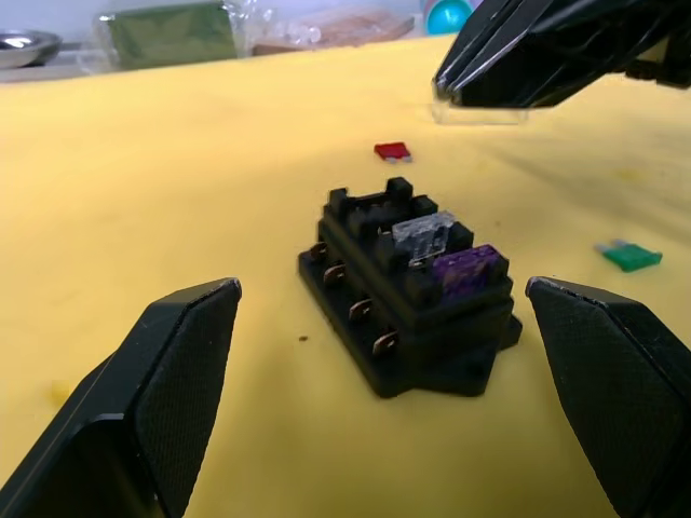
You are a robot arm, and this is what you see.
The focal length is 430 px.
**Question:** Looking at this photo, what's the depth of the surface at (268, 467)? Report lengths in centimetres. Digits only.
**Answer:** 9.6

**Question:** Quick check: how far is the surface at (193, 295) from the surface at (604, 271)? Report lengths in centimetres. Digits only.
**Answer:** 15.3

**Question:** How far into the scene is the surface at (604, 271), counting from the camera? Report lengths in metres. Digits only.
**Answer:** 0.162

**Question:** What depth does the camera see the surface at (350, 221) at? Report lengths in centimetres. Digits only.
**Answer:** 13.8

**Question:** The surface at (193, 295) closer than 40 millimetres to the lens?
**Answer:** no

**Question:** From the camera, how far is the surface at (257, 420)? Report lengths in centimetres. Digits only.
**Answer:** 10.9

